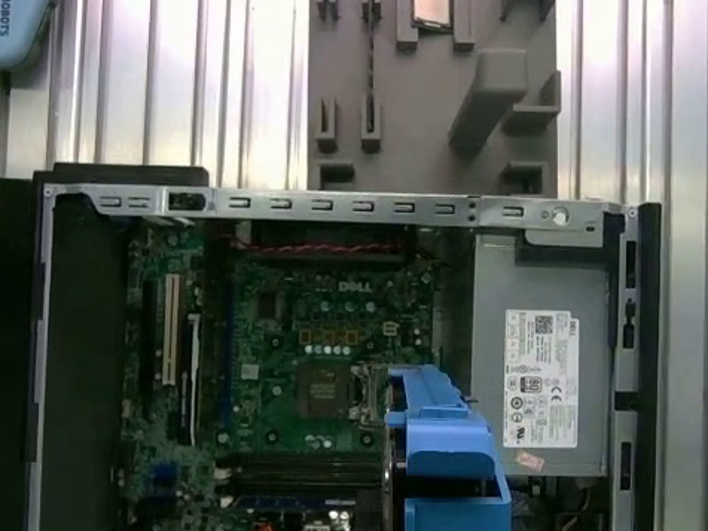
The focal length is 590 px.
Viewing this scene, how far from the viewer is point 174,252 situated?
1.577ft

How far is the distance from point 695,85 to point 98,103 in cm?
50.9

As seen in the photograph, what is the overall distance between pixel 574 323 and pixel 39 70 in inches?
18.61

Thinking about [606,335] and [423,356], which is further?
[423,356]

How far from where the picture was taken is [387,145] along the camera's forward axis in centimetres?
49.3

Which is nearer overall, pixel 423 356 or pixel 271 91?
pixel 423 356

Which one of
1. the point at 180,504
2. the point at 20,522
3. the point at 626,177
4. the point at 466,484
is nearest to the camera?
the point at 466,484

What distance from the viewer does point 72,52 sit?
0.515 meters

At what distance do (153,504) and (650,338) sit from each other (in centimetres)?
38.1

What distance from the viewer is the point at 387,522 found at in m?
0.124

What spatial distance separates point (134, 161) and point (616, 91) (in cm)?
41.2

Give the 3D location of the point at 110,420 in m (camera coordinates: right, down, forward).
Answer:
(-0.182, 0.116, 0.449)

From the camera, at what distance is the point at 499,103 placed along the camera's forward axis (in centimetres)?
37.5

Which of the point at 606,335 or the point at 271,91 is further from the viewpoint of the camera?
the point at 271,91

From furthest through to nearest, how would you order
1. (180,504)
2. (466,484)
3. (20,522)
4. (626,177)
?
(626,177), (180,504), (20,522), (466,484)

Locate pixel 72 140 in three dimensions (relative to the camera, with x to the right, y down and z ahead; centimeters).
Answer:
(-23.3, -10.3, 51.0)

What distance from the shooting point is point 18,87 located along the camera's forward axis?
1.689 ft

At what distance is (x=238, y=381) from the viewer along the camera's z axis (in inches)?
18.59

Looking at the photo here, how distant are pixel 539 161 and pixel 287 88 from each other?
8.63 inches

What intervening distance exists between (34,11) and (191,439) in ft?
1.156

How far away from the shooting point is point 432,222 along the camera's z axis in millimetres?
321

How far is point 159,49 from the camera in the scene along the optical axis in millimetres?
513

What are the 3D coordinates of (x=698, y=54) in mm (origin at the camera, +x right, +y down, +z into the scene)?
(300, -185, 497)
